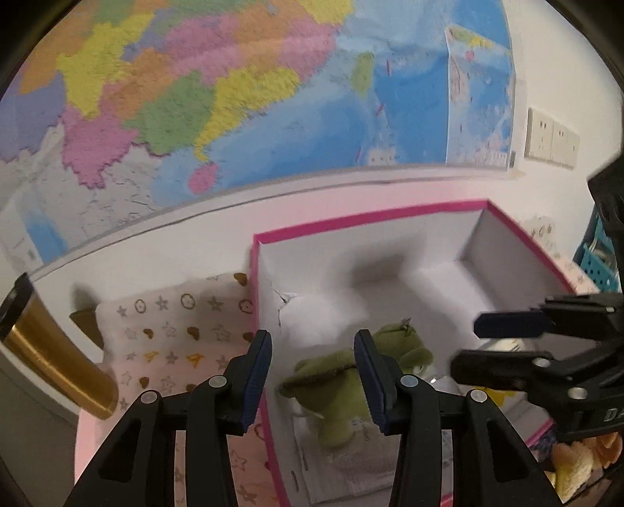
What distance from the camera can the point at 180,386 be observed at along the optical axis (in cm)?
22.7

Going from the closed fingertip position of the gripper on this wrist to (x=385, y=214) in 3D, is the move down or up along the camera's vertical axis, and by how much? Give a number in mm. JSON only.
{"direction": "up", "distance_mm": 95}

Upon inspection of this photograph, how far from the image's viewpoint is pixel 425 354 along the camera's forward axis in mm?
166

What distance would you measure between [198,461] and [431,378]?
22.0 cm

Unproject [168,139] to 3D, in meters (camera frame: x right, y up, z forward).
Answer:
(-0.139, 0.129, 0.173)

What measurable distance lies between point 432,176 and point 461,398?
0.259 meters

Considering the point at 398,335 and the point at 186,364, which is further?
the point at 186,364

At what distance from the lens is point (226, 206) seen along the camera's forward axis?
237 millimetres

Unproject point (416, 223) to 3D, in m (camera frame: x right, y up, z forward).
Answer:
(0.116, 0.056, 0.248)

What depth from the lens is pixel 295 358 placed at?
0.781 feet

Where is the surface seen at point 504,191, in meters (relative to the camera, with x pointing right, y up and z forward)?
(0.297, 0.128, 0.270)

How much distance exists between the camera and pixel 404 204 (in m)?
0.268

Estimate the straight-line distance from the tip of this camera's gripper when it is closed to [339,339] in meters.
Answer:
0.128

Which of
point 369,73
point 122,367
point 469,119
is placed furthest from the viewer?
point 122,367

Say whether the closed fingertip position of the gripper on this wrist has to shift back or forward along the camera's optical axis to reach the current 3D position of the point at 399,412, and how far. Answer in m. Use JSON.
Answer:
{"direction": "back", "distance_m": 0.066}

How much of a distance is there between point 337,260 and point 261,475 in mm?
236

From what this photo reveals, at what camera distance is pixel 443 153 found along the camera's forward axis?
0.227 m

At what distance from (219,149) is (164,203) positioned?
8.6 centimetres

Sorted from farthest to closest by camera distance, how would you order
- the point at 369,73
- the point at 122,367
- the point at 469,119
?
the point at 122,367, the point at 469,119, the point at 369,73

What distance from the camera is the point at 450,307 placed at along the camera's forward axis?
0.848 ft

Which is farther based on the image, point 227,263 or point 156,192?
point 227,263

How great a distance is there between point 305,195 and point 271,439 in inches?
8.69

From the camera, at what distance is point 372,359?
3.61 inches

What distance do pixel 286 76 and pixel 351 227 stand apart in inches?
6.41

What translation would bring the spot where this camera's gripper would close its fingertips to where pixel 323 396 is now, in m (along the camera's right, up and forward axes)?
(0.007, -0.053, 0.025)

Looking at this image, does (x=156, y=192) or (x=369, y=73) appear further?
(x=156, y=192)

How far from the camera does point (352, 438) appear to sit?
0.535 feet
